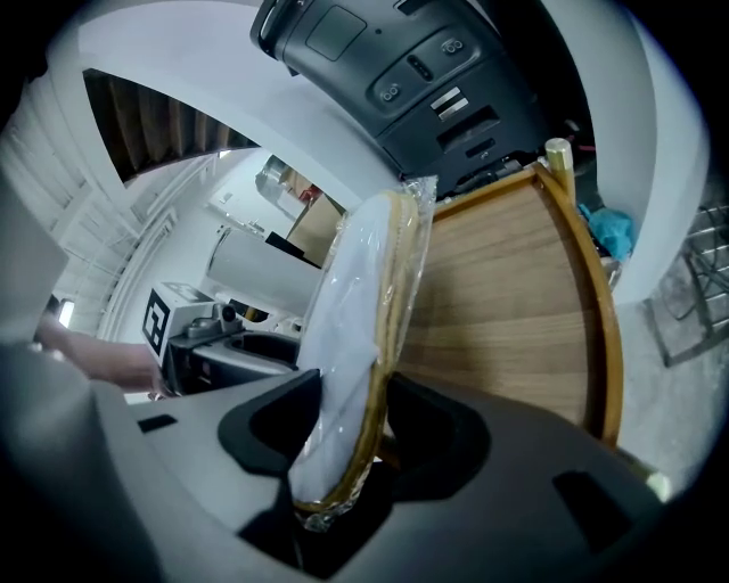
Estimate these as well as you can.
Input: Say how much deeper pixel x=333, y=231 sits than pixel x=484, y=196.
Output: around 23.4 inches
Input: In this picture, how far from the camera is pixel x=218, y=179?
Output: around 96.2 inches
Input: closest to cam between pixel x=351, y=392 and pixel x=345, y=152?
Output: pixel x=351, y=392
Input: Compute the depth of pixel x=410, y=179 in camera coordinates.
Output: around 23.6 inches
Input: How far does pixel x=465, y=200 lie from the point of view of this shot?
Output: around 6.9 inches
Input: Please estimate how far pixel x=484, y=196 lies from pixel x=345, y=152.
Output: around 26.4 inches
